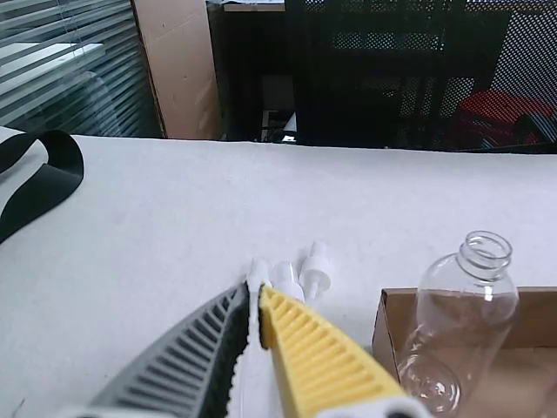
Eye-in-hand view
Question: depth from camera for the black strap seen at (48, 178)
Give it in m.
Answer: Approx. 0.432 m.

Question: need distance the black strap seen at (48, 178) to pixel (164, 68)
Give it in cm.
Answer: Approx. 84.7 cm.

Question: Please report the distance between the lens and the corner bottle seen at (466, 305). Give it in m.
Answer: Approx. 0.179 m.

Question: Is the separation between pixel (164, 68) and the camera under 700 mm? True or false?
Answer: False.

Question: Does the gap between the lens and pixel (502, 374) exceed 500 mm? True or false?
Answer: False.

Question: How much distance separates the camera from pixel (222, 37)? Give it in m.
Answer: Approx. 1.608 m.

